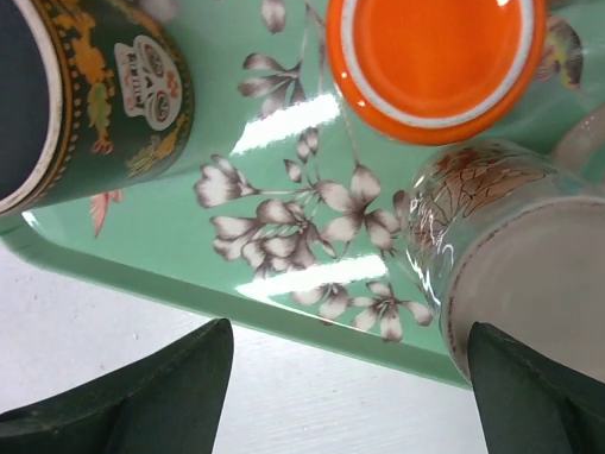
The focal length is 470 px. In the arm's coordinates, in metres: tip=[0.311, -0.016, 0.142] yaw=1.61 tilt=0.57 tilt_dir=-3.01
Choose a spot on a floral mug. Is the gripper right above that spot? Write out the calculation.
Floral mug: pixel (552, 275)
Where the gripper would land: (368, 234)
Error right in the picture ≈ 0.063 m
Error up in the picture ≈ 0.018 m, after correcting for the viewing angle (in raw pixels, the point is below the landing spot)
Picture right, in the arm's axes = (cos(yaw), sin(yaw)) = (cos(1.61), sin(1.61)) = (-0.039, 0.999)
Picture up, in the arm's axes = (-sin(yaw), cos(yaw)) = (-0.999, -0.039)
Move = error right · picture right + error up · picture up = 0.063 · (-0.039, 0.999) + 0.018 · (-0.999, -0.039) = (-0.020, 0.062) m
Goal = tip + move = (0.311, -0.016) + (-0.020, 0.062) = (0.291, 0.046) m
Distance to move = √((-0.020)² + 0.062²) = 0.065 m
Lined up (within 0.02 m)? 0.065 ≥ 0.02, so no
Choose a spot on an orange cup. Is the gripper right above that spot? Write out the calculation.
Orange cup: pixel (433, 42)
Where the gripper would land: (368, 234)
Error right in the picture ≈ 0.027 m
Error up in the picture ≈ 0.092 m
Picture right, in the arm's axes = (cos(yaw), sin(yaw)) = (cos(1.61), sin(1.61)) = (-0.039, 0.999)
Picture up, in the arm's axes = (-sin(yaw), cos(yaw)) = (-0.999, -0.039)
Move = error right · picture right + error up · picture up = 0.027 · (-0.039, 0.999) + 0.092 · (-0.999, -0.039) = (-0.093, 0.023) m
Goal = tip + move = (0.311, -0.016) + (-0.093, 0.023) = (0.218, 0.007) m
Distance to move = √((-0.093)² + 0.023²) = 0.096 m
Lined up (within 0.02 m)? 0.096 ≥ 0.02, so no
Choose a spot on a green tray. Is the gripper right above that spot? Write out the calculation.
Green tray: pixel (220, 300)
Where the gripper would land: (368, 234)
Error right in the picture ≈ -0.094 m
Error up in the picture ≈ -0.044 m
Picture right, in the arm's axes = (cos(yaw), sin(yaw)) = (cos(1.61), sin(1.61)) = (-0.039, 0.999)
Picture up, in the arm's axes = (-sin(yaw), cos(yaw)) = (-0.999, -0.039)
Move = error right · picture right + error up · picture up = -0.094 · (-0.039, 0.999) + (-0.044) · (-0.999, -0.039) = (0.048, -0.092) m
Goal = tip + move = (0.311, -0.016) + (0.048, -0.092) = (0.359, -0.108) m
Distance to move = √(0.048² + (-0.092)²) = 0.104 m
Lined up (within 0.02 m)? 0.104 ≥ 0.02, so no
